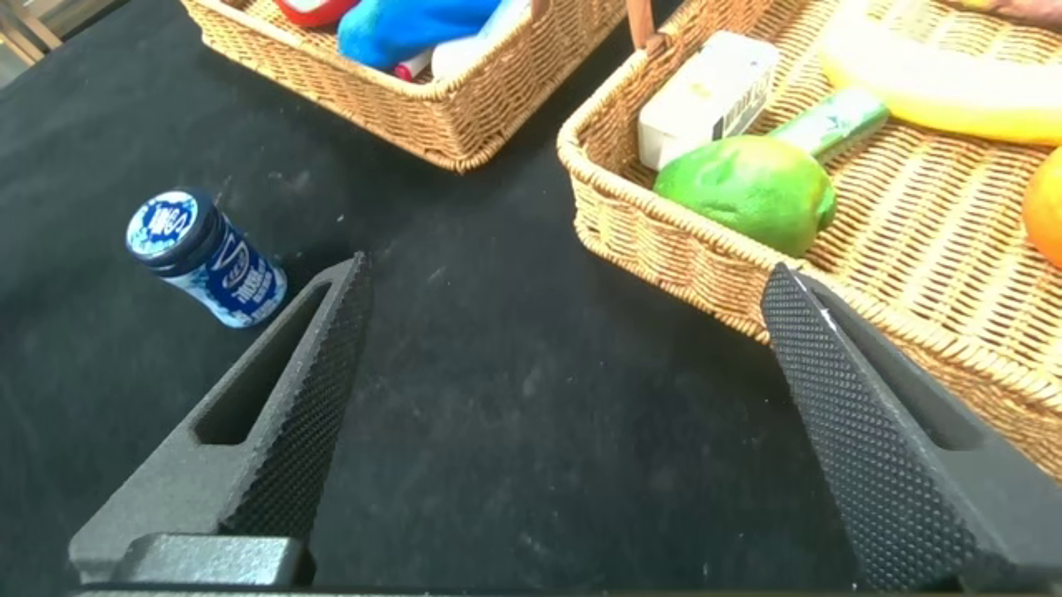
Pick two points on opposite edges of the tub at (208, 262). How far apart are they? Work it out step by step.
Actual span ~ 4.4 cm
Edge pixels: (179, 287), (237, 229)
Apparent span = sqrt((237 - 179)**2 + (287 - 229)**2) = 82 px
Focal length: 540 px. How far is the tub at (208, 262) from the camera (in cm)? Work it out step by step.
Depth = focal length * actual span / apparent span = 540 * 4.4 / 82 = 29.0 cm
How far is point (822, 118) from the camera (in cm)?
28.8
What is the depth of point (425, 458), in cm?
27.2
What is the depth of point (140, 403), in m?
0.327
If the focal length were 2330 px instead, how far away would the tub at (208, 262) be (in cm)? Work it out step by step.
Depth = focal length * actual span / apparent span = 2330 * 4.4 / 82 = 125.0 cm
